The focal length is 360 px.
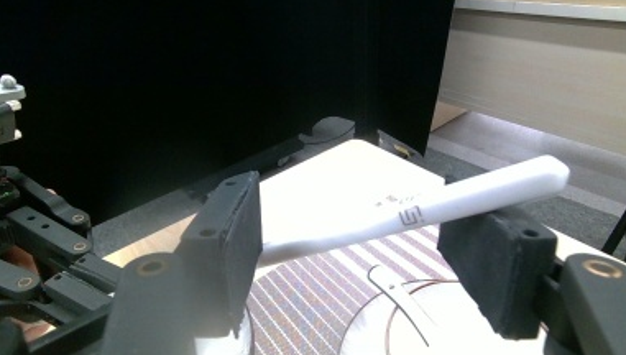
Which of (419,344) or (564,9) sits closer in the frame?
(419,344)

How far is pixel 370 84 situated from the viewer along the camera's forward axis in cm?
158.5

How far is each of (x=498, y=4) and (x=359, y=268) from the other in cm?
136.8

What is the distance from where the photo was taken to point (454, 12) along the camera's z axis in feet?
4.929

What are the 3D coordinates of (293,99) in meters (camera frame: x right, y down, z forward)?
(-0.087, -0.348, 1.596)

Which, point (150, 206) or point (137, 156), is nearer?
point (137, 156)

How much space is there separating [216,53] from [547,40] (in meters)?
1.198

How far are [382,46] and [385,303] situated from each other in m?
1.316

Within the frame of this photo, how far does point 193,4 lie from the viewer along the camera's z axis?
116.6cm

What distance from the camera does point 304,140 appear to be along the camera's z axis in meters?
1.769

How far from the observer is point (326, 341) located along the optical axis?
1.100 feet

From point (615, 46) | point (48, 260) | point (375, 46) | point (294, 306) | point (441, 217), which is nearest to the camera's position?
point (441, 217)

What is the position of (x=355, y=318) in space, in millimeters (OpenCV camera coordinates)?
(38, 125, 316)

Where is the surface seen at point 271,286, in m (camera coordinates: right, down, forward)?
(-0.045, 0.121, 0.394)

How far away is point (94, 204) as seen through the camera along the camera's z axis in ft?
4.176

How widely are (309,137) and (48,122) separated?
1063 mm

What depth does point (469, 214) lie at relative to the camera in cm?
8.0

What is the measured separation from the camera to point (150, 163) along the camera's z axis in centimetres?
133.8

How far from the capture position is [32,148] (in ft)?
3.545

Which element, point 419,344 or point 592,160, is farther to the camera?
point 592,160

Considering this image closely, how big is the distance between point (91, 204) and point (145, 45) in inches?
23.12

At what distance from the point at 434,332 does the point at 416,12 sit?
124.9cm

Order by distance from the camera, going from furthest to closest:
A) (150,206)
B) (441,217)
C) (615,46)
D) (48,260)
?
(150,206) → (615,46) → (48,260) → (441,217)
